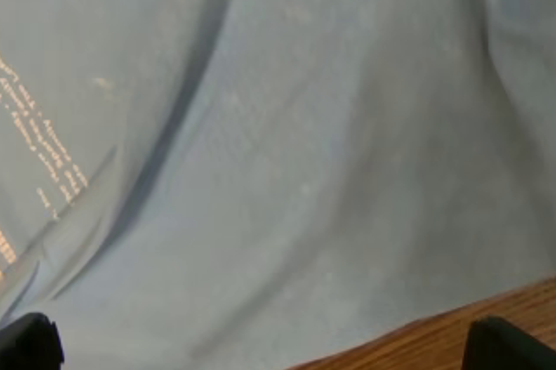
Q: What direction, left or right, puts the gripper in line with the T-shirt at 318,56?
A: The T-shirt at 318,56 is positioned to the gripper's right.
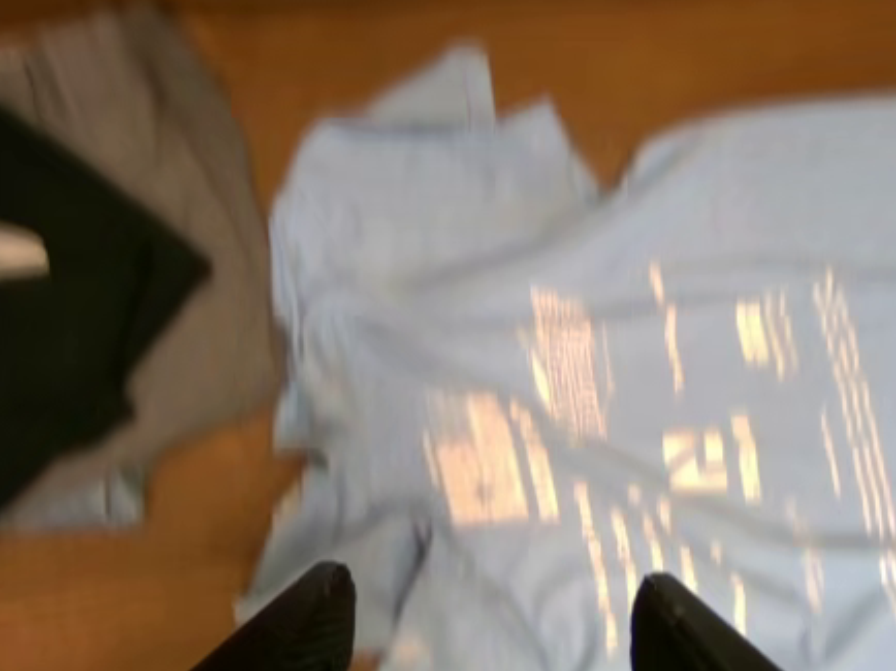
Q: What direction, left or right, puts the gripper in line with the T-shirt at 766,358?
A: The T-shirt at 766,358 is positioned to the gripper's right.
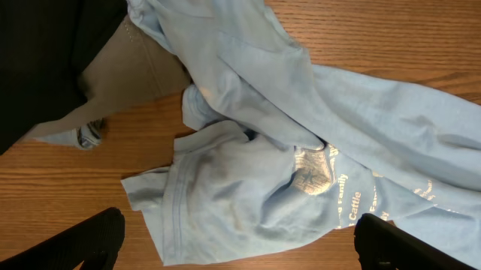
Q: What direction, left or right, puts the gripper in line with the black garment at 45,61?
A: The black garment at 45,61 is positioned to the gripper's left.
